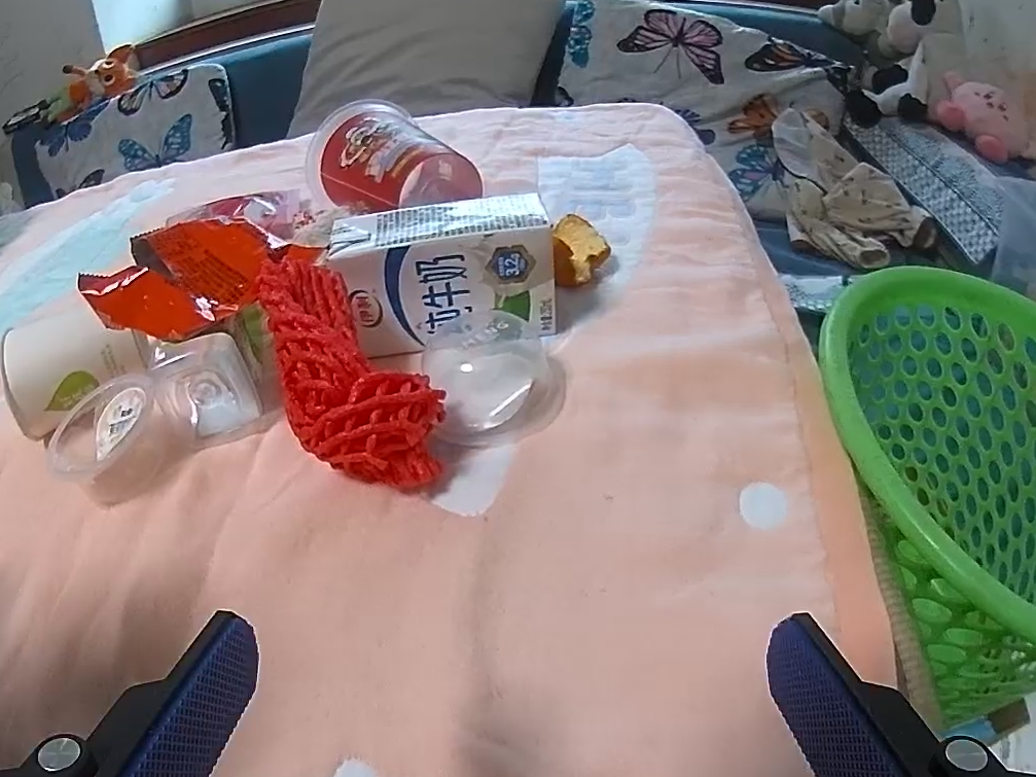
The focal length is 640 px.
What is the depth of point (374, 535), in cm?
23.9
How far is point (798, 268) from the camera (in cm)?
89.5
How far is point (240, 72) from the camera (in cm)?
117.4
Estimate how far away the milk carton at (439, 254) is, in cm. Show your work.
Physical size ≈ 6.4 cm
Opposite edges: (432, 205), (451, 333)
Apparent size = √((451 − 432)² + (333 − 205)²) = 129 px
Distance = focal length × physical size / apparent size = 640 × 6.4 / 129 = 31.8 cm
